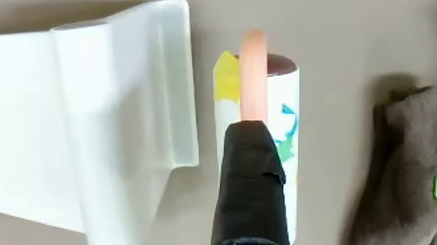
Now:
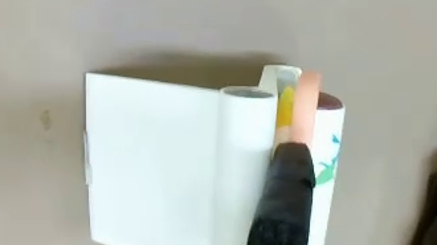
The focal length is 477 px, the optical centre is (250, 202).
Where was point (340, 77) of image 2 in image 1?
[244, 6]
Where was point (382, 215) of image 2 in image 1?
[323, 153]
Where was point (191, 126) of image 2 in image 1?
[44, 73]
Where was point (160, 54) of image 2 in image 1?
[30, 9]
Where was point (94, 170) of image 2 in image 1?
out of view
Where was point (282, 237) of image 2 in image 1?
moved
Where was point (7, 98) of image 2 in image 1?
out of view
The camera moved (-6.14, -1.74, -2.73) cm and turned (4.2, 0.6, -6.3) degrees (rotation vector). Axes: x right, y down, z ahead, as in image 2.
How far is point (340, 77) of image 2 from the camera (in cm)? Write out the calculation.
In image 1: (244, 6)
Lens distortion: too large to triangulate
Depth by eye ≈ 34.3 cm
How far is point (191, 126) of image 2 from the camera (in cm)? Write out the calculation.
In image 1: (44, 73)
Lens distortion: too large to triangulate
Depth by eye ≈ 23.1 cm
